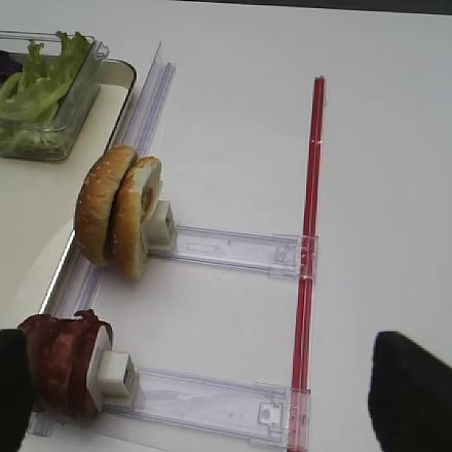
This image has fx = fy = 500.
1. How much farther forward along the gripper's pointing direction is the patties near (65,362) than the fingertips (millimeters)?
Approximately 143 millimeters.
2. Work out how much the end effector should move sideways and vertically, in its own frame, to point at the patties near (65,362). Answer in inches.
The gripper should go 3.0 inches left and 4.0 inches down.
